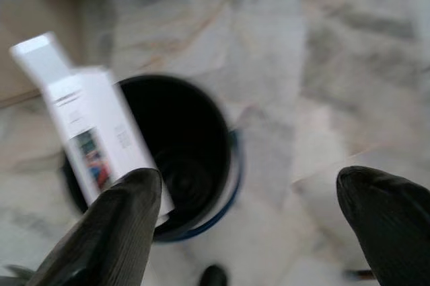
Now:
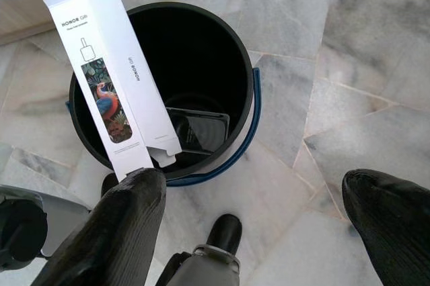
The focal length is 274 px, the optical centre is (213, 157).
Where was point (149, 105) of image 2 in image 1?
hidden
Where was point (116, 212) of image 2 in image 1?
on the gripper
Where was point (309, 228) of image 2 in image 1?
[304, 275]
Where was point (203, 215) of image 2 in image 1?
[197, 267]
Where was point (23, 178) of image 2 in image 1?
[15, 239]
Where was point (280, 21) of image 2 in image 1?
[260, 75]
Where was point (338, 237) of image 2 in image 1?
[333, 283]
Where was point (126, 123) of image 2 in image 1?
hidden
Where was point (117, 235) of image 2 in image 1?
on the gripper
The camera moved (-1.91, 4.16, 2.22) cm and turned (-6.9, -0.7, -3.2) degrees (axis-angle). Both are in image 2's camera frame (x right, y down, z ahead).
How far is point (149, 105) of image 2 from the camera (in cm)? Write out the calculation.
In image 1: hidden, so can't triangulate
Depth ≈ 42.8 cm
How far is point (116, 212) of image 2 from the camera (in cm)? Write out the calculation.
In image 1: it moves with the camera, so can't triangulate
Depth ≈ 6.5 cm
